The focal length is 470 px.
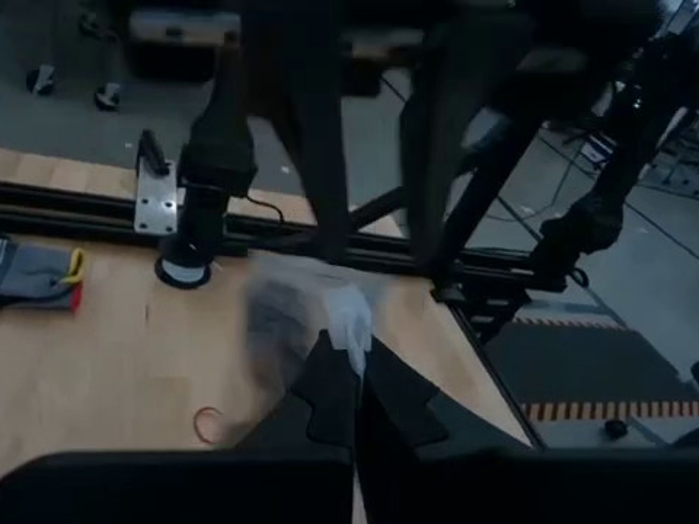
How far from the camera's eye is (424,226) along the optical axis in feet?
0.497

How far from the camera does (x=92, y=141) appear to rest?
2.099 meters

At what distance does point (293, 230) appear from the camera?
672 mm

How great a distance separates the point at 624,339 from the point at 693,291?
1.239 m

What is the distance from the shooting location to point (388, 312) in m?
0.641

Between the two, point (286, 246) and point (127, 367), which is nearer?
point (127, 367)

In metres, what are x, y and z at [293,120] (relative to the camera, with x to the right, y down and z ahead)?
(-0.018, -0.045, 0.149)

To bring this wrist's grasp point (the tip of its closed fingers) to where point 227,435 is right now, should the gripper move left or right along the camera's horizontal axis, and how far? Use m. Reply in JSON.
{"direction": "left", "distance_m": 0.110}

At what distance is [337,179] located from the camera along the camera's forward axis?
0.147 m

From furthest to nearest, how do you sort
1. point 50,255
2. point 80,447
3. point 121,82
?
point 121,82, point 50,255, point 80,447

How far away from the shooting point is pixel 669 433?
184.6cm

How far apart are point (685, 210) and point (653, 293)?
245.6cm

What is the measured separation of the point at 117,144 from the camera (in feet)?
7.106

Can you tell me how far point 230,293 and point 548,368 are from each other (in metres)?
1.663

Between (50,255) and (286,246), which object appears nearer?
(50,255)

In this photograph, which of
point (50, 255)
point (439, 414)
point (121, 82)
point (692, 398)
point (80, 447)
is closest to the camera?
point (439, 414)

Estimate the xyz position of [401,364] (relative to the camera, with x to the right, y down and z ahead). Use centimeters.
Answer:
(0.9, 1.8, 8.5)

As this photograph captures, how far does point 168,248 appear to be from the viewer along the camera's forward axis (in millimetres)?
547

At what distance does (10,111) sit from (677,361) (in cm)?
335.4

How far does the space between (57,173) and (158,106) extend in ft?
7.435

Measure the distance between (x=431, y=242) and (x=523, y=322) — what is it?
211.5 cm

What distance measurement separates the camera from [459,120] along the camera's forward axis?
157mm

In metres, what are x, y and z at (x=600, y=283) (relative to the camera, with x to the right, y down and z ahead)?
(1.400, 0.119, 2.758)

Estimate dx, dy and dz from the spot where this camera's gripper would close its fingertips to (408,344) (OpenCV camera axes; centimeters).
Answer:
(7.3, 8.4, 49.4)

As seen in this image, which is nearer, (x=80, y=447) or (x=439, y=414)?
(x=439, y=414)

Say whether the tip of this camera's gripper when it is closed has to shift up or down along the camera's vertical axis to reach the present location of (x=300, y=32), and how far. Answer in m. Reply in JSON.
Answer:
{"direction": "up", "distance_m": 0.090}

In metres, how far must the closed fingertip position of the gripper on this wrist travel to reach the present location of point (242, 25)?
0.107
